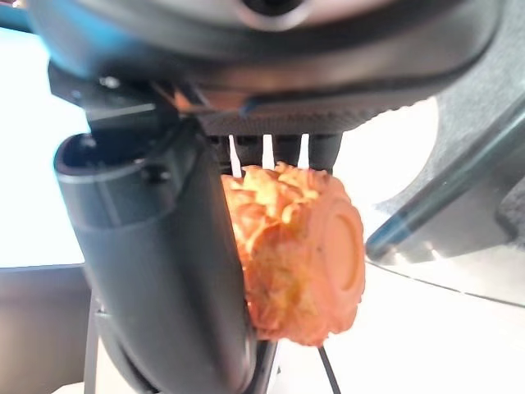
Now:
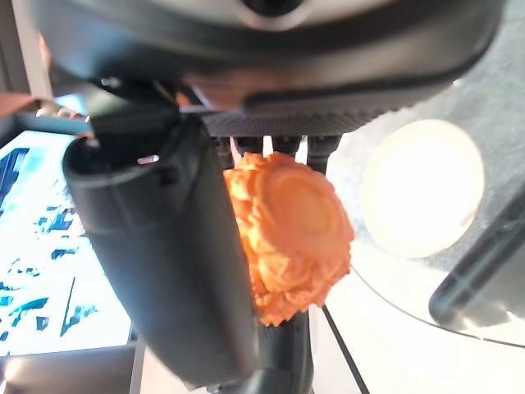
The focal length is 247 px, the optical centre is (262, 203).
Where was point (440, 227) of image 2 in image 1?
[393, 176]
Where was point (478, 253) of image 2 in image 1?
[420, 201]
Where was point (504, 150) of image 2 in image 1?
[467, 107]
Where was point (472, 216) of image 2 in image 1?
[422, 168]
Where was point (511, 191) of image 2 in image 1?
[461, 148]
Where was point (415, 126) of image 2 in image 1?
hidden
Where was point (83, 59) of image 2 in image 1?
on the gripper
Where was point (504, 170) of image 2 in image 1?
[461, 127]
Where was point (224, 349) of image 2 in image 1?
on the gripper
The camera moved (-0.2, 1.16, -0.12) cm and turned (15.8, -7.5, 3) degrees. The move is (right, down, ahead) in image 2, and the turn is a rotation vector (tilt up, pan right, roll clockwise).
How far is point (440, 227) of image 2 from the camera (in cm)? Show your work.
Same point in image 1: (393, 176)
Lens distortion: small
With the camera's turn undone = (393, 176) rotated by (-15.8, 7.5, -3) degrees = (439, 237)
Disparity in y = 237 - 227 = 10 px
Pixels from centre = 237 - 203 = 34 px
Depth = (focal length · move down - pixels from centre · move ahead) / disparity = (247 · 1.16 - 34 · (-0.12)) / 10 = (286.52 - (-4.08)) / 10 = 290.6 / 10 = 29.1 cm
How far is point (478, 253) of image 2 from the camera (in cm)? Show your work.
Same point in image 1: (420, 201)
Lens distortion: small
With the camera's turn undone = (420, 201) rotated by (-15.8, 7.5, -3) degrees = (478, 264)
Disparity in y = 264 - 253 = 11 px
Pixels from centre = 264 - 203 = 61 px
Depth = (focal length · move down - pixels from centre · move ahead) / disparity = (247 · 1.16 - 61 · (-0.12)) / 11 = (286.52 - (-7.32)) / 11 = 293.84 / 11 = 26.7 cm
